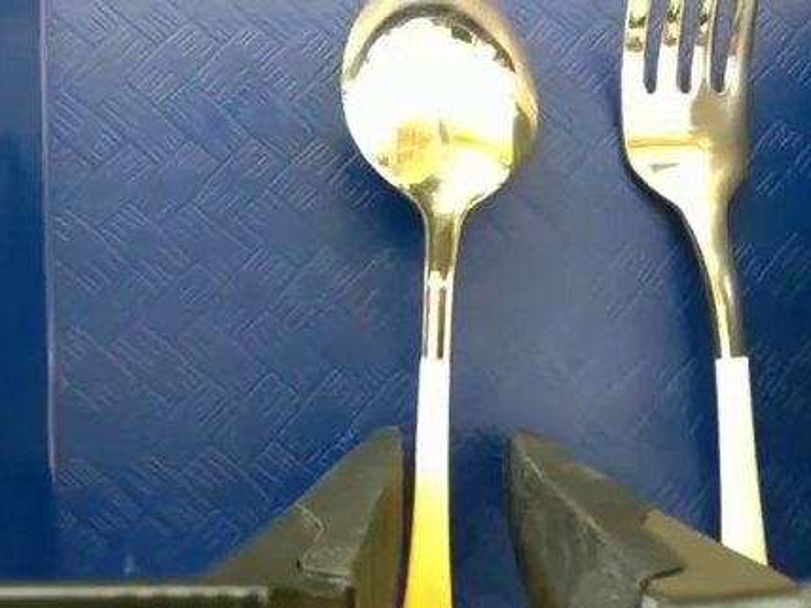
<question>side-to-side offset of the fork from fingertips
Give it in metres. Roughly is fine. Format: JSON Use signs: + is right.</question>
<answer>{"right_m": 0.04}</answer>
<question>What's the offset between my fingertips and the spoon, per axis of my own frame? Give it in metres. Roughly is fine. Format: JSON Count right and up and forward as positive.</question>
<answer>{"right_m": 0.00, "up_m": 0.06, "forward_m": 0.01}</answer>
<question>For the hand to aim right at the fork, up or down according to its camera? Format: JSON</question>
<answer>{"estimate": "up"}</answer>
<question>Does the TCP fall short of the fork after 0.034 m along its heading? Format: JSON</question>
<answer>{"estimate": false}</answer>
